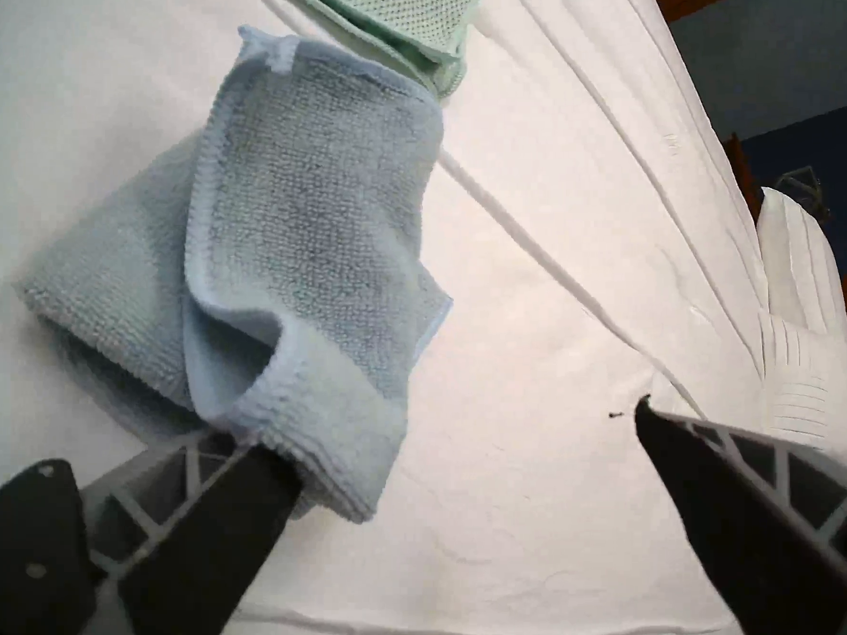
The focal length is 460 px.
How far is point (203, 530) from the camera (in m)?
0.063
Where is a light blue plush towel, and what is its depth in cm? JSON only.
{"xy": [247, 288], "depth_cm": 11.0}
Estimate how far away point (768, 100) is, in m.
2.318
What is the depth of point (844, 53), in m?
2.009
